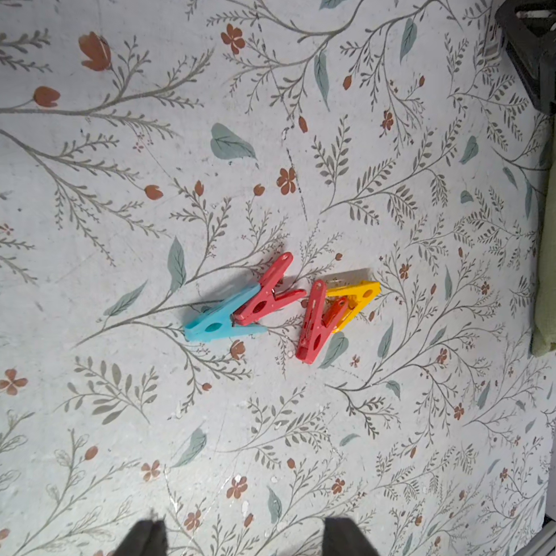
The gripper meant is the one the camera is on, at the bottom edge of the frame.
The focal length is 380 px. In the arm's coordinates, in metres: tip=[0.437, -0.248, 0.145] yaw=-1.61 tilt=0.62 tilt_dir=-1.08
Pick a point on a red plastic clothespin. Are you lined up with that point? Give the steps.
Red plastic clothespin: at (266, 301)
Going straight down, the gripper lands at: (120, 379)
Error right in the picture ≈ 0.092 m
Error up in the picture ≈ 0.037 m
Picture right, in the arm's axes = (cos(yaw), sin(yaw)) = (cos(-1.61), sin(-1.61)) = (-0.039, -0.999)
Picture up, in the arm's axes = (-sin(yaw), cos(yaw)) = (0.999, -0.039)
Move = error right × picture right + error up × picture up = 0.092 × (-0.039, -0.999) + 0.037 × (0.999, -0.039) = (0.033, -0.093) m
Goal = tip + move = (0.437, -0.248) + (0.033, -0.093) = (0.470, -0.341) m
Distance to move = √(0.033² + (-0.093)²) = 0.099 m
Lined up (within 0.02 m)? 0.099 ≥ 0.02, so no
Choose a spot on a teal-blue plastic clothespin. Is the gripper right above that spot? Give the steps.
Teal-blue plastic clothespin: at (210, 327)
Going straight down, the gripper lands at: (120, 379)
Error right in the picture ≈ 0.053 m
Error up in the picture ≈ 0.024 m
Picture right, in the arm's axes = (cos(yaw), sin(yaw)) = (cos(-1.61), sin(-1.61)) = (-0.039, -0.999)
Picture up, in the arm's axes = (-sin(yaw), cos(yaw)) = (0.999, -0.039)
Move = error right × picture right + error up × picture up = 0.053 × (-0.039, -0.999) + 0.024 × (0.999, -0.039) = (0.022, -0.054) m
Goal = tip + move = (0.437, -0.248) + (0.022, -0.054) = (0.459, -0.302) m
Distance to move = √(0.022² + (-0.054)²) = 0.058 m
Lined up (within 0.02 m)? 0.058 ≥ 0.02, so no
